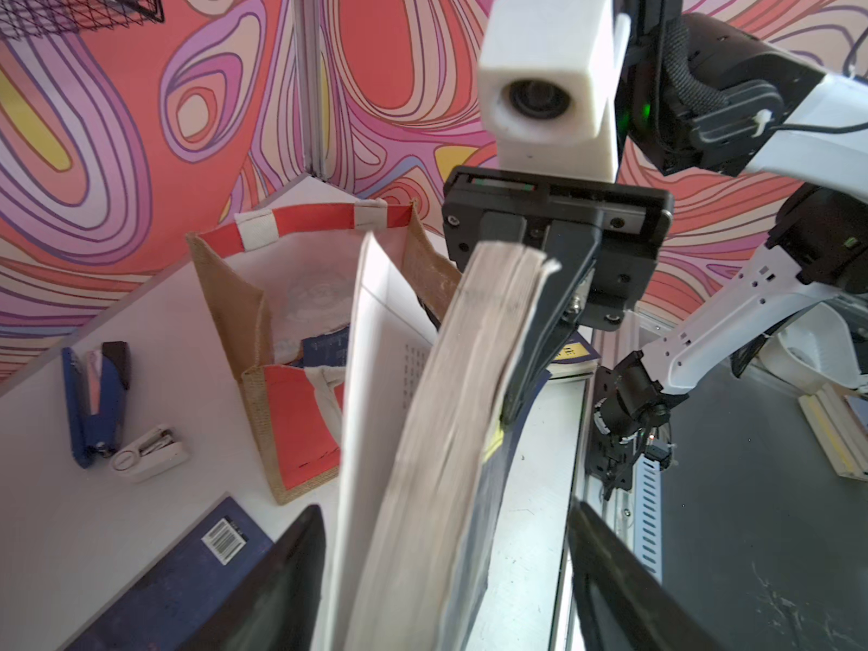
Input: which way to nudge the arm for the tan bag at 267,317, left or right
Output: Going by the photo, left.
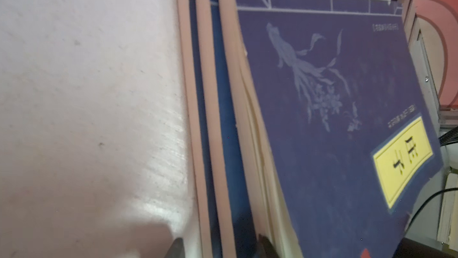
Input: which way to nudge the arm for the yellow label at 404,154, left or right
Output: Going by the photo, right.
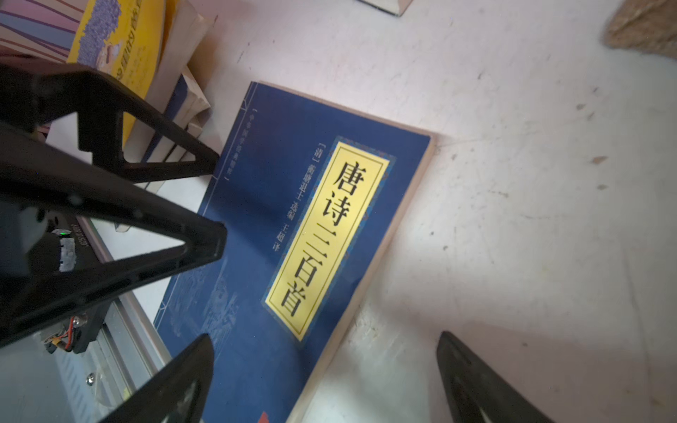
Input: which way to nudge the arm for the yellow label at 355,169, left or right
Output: Going by the photo, right.
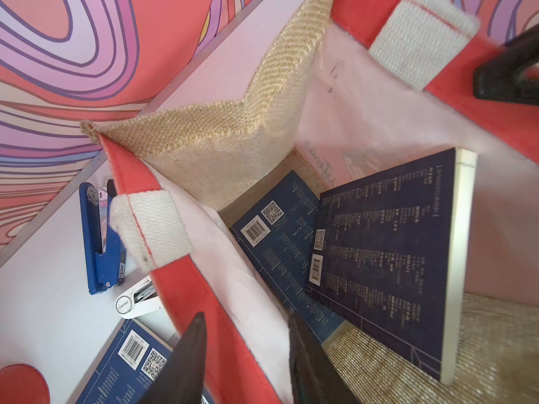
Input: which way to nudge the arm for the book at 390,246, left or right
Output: Going by the photo, right.
